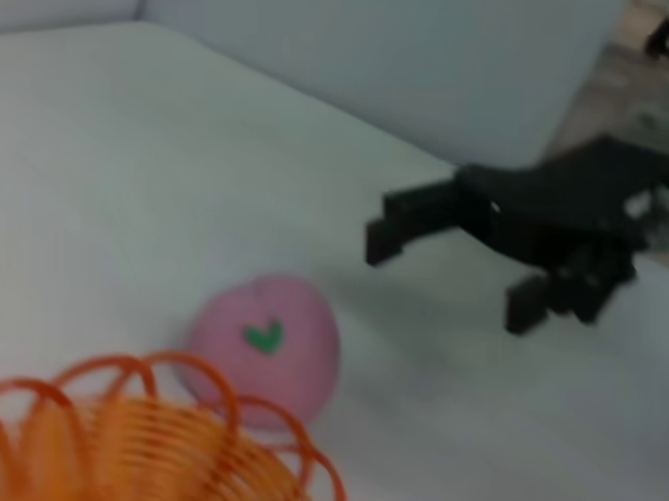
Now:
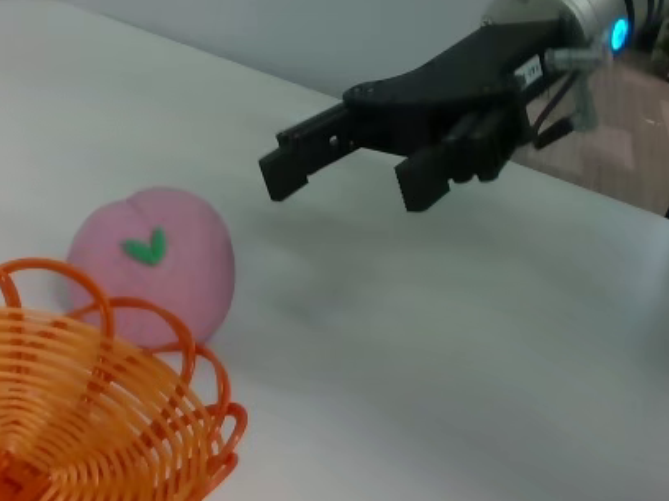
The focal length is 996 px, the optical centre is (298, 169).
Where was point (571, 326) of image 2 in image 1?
[645, 425]
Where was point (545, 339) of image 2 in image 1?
[620, 438]
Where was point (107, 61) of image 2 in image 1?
[211, 97]
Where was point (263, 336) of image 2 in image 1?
[356, 418]
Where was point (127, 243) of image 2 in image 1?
[246, 329]
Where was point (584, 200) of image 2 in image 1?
[663, 279]
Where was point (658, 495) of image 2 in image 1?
out of view
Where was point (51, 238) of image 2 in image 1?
[166, 297]
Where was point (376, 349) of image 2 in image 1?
[460, 439]
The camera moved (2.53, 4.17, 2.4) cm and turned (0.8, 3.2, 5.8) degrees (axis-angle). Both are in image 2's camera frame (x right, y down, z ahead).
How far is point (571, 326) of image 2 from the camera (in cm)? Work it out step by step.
Match in image 1: (645, 425)
Lens distortion: small
With the camera's turn undone = (645, 425) rotated by (-0.8, -3.2, -5.8) degrees = (609, 402)
Parallax in y = 402 - 326 = 76 px
Pixels from centre = 402 - 169 = 233 px
Depth = (focal length · move down - pixels from centre · move ahead) / parallax = (996 · 4.17 - 233 · 2.4) / 76 = (4153.32 - 559.2) / 76 = 3594.12 / 76 = 47.3 cm
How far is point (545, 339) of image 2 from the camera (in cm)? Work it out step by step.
Match in image 1: (620, 438)
Lens distortion: small
With the camera's turn undone = (620, 438) rotated by (-0.8, -3.2, -5.8) degrees = (586, 418)
Parallax in y = 418 - 339 = 79 px
Pixels from centre = 418 - 169 = 249 px
Depth = (focal length · move down - pixels from centre · move ahead) / parallax = (996 · 4.17 - 249 · 2.4) / 79 = (4153.32 - 597.6) / 79 = 3555.72 / 79 = 45.0 cm
